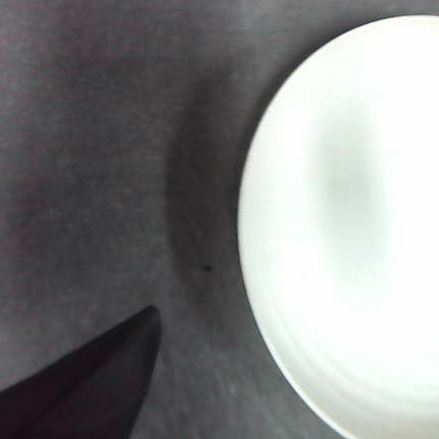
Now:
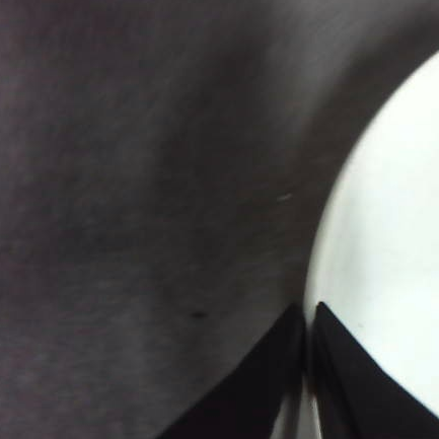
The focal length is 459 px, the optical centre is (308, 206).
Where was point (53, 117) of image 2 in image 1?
[86, 137]
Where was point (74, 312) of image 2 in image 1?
[116, 273]
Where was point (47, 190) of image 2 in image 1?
[87, 188]
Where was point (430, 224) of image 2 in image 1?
[372, 183]
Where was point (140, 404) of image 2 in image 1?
[171, 336]
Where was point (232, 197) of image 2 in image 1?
[220, 180]
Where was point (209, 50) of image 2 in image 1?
[190, 78]
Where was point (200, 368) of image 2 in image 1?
[212, 307]
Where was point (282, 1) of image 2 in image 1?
[239, 37]
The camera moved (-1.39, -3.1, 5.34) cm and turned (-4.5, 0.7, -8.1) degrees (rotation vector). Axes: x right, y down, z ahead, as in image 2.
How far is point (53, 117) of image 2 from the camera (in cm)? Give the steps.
Same point in image 1: (86, 137)
Lens distortion: small
Without the rotation = (86, 137) rotated by (4.5, -0.7, 8.1) degrees = (90, 67)
Shift in y = 67 - 117 = -50 px
Pixels from centre = 67 - 206 = -139 px
Depth = (focal length * move down - pixels from centre * move ahead) / shift = (459 * (-3.1) - (-139) * 5.34) / (-50) = (-1422.9 - (-742.26)) / (-50) = -680.64 / (-50) = 13.6 cm
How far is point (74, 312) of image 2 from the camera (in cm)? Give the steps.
Same point in image 1: (116, 273)
Lens distortion: small
Without the rotation = (116, 273) rotated by (4.5, -0.7, 8.1) degrees = (106, 209)
Shift in y = 209 - 312 = -103 px
Pixels from centre = 209 - 206 = 3 px
Depth = (focal length * move down - pixels from centre * move ahead) / shift = (459 * (-3.1) - 3 * 5.34) / (-103) = (-1422.9 - 16.02) / (-103) = -1438.92 / (-103) = 14.0 cm
